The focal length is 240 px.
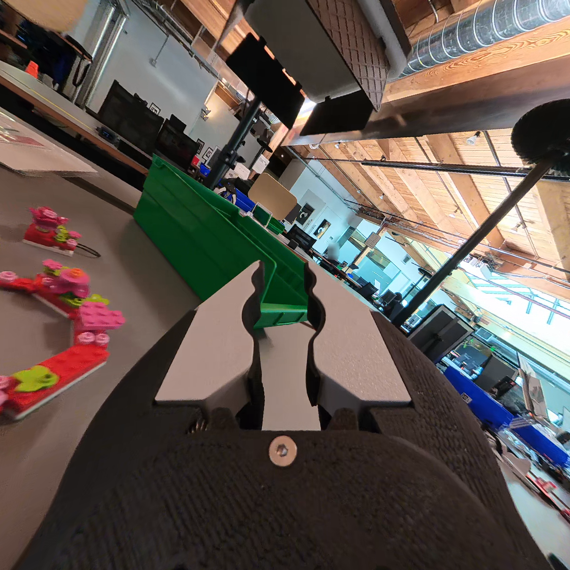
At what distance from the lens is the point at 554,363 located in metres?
4.362

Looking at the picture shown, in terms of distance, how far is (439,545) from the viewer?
0.039m

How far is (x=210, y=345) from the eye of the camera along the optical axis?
0.080 m

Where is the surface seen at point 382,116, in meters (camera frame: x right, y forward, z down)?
(1.232, 3.022, -2.129)

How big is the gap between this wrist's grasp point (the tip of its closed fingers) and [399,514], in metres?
0.125

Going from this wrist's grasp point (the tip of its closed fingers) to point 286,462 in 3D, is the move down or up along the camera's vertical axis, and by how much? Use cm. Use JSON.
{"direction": "down", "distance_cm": 5.2}

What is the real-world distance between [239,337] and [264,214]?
1935mm

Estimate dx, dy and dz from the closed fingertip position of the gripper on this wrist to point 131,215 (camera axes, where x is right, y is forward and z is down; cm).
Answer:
(-25.0, 23.7, -10.0)

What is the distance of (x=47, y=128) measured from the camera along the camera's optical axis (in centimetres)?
128.3

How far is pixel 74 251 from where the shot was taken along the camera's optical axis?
0.747ft

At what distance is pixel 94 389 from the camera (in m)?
0.140

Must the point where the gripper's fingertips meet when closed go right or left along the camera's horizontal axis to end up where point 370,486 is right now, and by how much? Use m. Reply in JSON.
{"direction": "right", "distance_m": 0.016}

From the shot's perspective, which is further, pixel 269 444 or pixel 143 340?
pixel 143 340

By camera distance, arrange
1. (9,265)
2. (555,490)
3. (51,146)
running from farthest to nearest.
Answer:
1. (555,490)
2. (51,146)
3. (9,265)

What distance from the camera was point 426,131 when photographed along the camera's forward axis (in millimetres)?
2278

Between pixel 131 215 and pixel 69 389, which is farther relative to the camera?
pixel 131 215

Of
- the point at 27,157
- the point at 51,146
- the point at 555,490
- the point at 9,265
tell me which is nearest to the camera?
the point at 9,265

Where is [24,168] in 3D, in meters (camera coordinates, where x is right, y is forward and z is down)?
(-0.313, 0.287, -0.140)

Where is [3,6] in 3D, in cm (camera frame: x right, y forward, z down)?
(-323.8, 274.7, -320.3)

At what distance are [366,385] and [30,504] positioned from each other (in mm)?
136

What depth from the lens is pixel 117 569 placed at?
3.7 cm

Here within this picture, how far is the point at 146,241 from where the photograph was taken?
1.127 feet

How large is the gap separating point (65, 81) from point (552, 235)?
27.548 feet

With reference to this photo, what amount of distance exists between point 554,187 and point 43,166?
16.077 feet

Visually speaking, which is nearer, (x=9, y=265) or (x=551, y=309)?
(x=9, y=265)

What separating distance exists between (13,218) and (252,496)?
307mm

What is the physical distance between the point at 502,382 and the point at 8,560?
228.8 centimetres
